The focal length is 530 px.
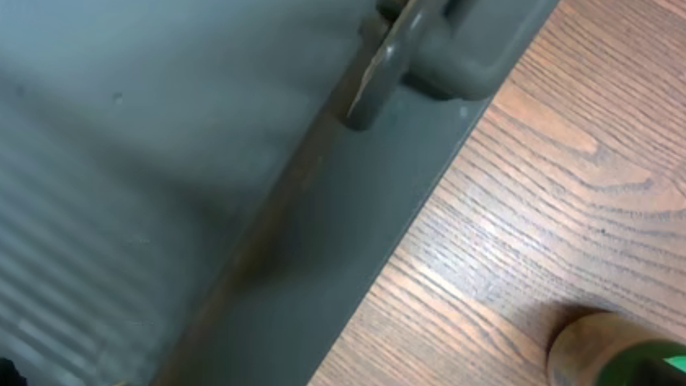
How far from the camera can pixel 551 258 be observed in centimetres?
33.5

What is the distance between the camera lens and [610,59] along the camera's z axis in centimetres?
33.3

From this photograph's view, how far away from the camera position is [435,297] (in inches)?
13.25

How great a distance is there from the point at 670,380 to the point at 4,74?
1.174ft

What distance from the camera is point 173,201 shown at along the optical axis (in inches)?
12.42

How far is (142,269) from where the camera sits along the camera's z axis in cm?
31.7

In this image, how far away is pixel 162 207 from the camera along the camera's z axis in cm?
31.6

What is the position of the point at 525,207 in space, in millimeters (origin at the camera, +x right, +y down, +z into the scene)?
(112, 9, 335)

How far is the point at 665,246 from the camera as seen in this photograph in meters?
0.334

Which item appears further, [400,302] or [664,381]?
[400,302]

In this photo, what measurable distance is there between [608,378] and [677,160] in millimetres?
152

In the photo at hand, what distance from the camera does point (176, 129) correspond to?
1.029 feet

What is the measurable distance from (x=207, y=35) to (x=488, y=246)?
0.214m

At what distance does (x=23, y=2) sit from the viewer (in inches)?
12.13

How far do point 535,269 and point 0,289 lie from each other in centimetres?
33.6

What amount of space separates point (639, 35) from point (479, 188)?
13.2 centimetres

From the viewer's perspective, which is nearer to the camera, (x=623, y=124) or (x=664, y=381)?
(x=664, y=381)

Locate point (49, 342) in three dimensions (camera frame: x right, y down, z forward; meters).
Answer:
(-0.186, 0.095, 0.320)

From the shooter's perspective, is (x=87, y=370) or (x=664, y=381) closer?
(x=664, y=381)

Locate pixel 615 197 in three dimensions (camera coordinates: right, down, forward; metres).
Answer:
(0.165, 0.003, 0.334)

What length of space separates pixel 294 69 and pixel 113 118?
0.114 metres
